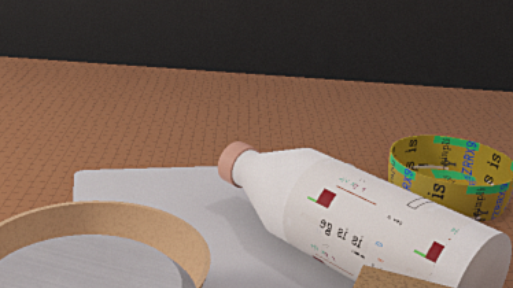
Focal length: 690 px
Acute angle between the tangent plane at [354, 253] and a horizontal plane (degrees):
87 degrees
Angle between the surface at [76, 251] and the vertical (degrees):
90 degrees
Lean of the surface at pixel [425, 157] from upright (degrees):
8 degrees
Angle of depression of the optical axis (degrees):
22 degrees
